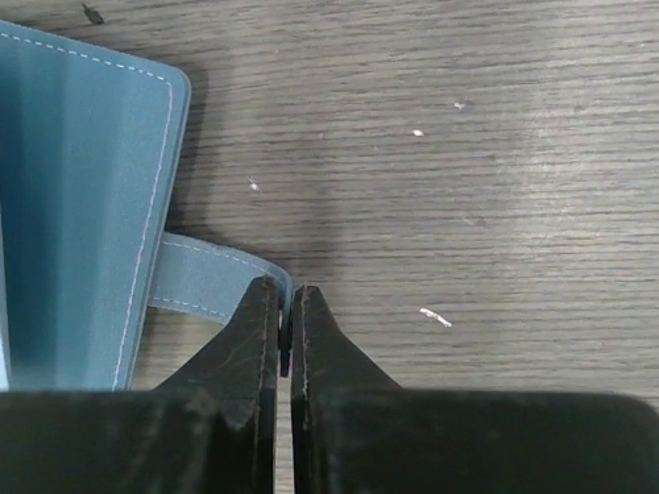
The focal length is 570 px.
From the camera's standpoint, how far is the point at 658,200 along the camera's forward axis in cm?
14.7

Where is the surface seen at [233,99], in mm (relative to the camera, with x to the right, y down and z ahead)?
(-25, -39, 147)

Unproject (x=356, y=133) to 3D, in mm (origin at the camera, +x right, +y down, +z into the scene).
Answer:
(7, -29, 147)

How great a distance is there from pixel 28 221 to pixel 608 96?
15.4 centimetres

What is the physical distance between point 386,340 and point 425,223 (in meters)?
0.036

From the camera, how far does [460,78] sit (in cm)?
14.2

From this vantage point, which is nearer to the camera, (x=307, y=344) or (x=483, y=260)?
(x=307, y=344)

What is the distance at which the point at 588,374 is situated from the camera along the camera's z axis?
0.163m

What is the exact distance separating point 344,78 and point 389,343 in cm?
7.4

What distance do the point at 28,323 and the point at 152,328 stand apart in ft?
0.115

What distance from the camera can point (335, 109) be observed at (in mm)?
146

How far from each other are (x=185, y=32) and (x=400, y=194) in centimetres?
6.9

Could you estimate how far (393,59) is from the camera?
14.2 centimetres

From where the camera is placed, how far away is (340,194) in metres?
0.152

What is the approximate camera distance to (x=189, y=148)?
151 millimetres

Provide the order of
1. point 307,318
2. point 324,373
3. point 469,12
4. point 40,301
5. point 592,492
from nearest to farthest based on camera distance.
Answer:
1. point 592,492
2. point 324,373
3. point 307,318
4. point 469,12
5. point 40,301

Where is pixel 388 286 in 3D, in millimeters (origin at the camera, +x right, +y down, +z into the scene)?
(16, 11, 159)

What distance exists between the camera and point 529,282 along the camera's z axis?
15.6 centimetres

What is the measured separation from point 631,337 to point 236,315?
0.360ft

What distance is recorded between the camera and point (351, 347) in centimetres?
10.1

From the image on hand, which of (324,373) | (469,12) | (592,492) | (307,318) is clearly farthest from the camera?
(469,12)

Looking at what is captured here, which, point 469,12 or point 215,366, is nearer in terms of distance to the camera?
point 215,366
